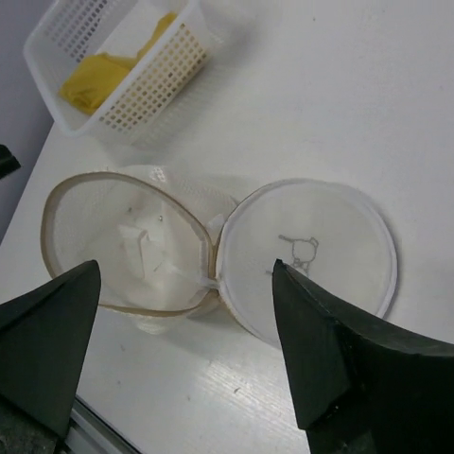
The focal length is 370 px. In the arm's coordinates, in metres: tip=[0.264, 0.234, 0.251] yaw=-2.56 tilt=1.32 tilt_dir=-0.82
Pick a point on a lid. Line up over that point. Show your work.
Lid: pixel (323, 227)
Spot straight below the gripper: (344, 331)
Gap right in the picture: about -0.004 m
Gap up in the picture: about 0.098 m
Picture right, in the arm's axes = (cos(yaw), sin(yaw)) = (cos(-2.56), sin(-2.56)) = (-0.836, -0.549)
Picture up, in the arm's axes = (-sin(yaw), cos(yaw)) = (0.549, -0.836)
Move = gap right * picture right + gap up * picture up = -0.004 * (-0.836, -0.549) + 0.098 * (0.549, -0.836) = (0.057, -0.080) m
Goal = tip + move = (0.264, 0.234) + (0.057, -0.080) = (0.321, 0.154) m
Length of the move = sqrt(0.057^2 + (-0.080)^2) = 0.098 m
Lined up before moving (within 0.02 m)? 0.098 >= 0.02, so no
